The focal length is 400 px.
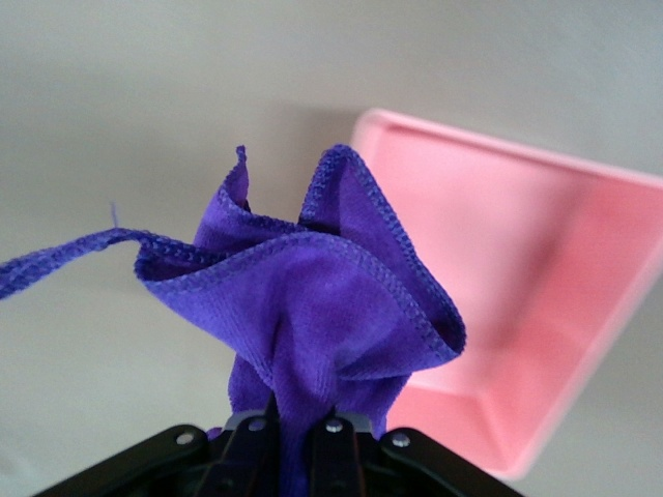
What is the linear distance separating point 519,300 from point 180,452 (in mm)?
411

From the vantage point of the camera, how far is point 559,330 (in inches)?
15.77

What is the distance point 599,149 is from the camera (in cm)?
36.3

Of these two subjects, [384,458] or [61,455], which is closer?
[384,458]

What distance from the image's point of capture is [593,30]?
323 mm

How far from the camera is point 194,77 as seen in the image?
0.35m

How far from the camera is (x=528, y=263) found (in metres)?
0.42

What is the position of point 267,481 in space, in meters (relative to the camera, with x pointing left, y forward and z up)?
(0.018, 0.105, -0.061)

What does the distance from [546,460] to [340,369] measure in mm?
553

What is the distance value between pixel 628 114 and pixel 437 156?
6.61 inches

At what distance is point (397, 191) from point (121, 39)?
274 millimetres

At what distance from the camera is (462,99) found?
0.35 m

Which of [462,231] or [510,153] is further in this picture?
[462,231]

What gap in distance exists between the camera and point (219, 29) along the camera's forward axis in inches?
13.03

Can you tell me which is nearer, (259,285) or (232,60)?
(259,285)

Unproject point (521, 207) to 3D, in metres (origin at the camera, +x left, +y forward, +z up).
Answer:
(-0.183, 0.389, 0.042)

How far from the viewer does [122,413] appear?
53.2 cm

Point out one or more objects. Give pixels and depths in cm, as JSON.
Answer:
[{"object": "red bin", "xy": [518, 312], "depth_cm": 44.2}, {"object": "cloth", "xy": [312, 300], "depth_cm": 14.5}]
